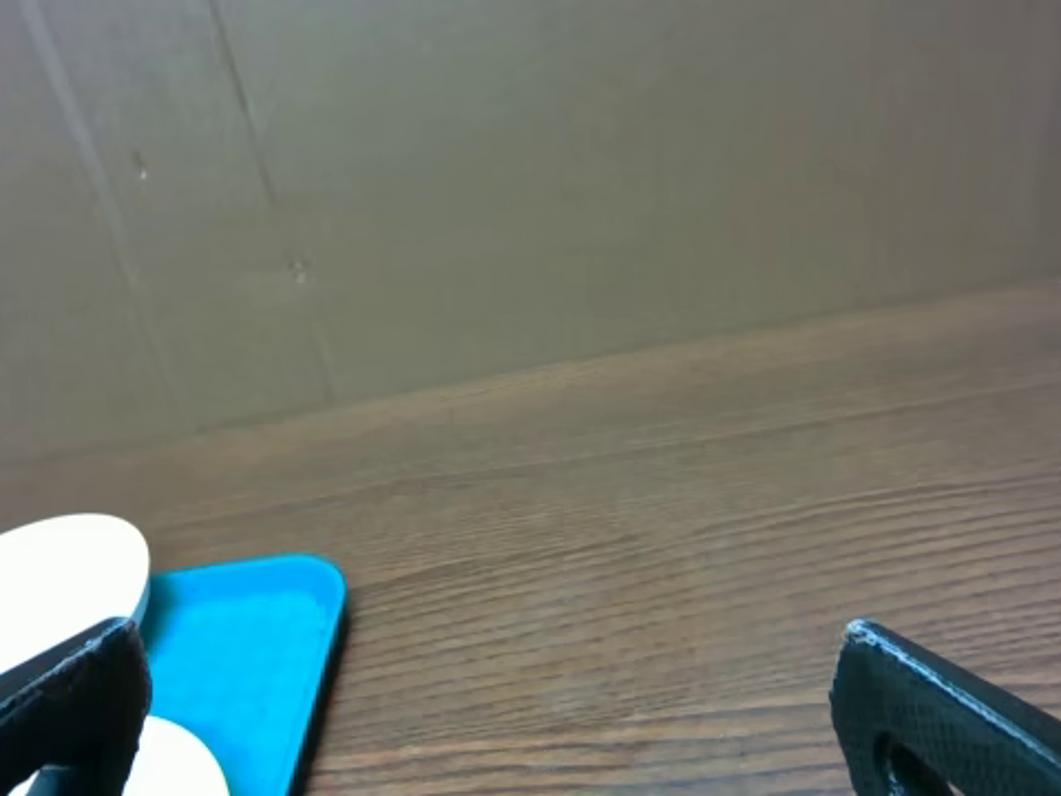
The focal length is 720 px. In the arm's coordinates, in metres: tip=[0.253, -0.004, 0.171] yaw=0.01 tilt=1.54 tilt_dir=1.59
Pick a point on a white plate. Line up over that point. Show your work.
White plate: at (54, 575)
Going straight down, the gripper lands: below the picture
Offset right in the picture ≈ -0.311 m
Offset up in the picture ≈ 0.276 m
Picture right, in the arm's axes = (cos(yaw), sin(yaw)) = (cos(0.01), sin(0.01)) = (1.000, 0.010)
Picture up, in the arm's axes = (-sin(yaw), cos(yaw)) = (-0.010, 1.000)
Move = offset right · picture right + offset up · picture up = -0.311 · (1.000, 0.010) + 0.276 · (-0.010, 1.000) = (-0.314, 0.273) m
Target = tip + move = (0.253, -0.004) + (-0.314, 0.273) = (-0.061, 0.269) m
Length of the move = √((-0.314)² + 0.273²) = 0.416 m
Lined up before moving (within 0.02 m)? 0.416 ≥ 0.02, so no
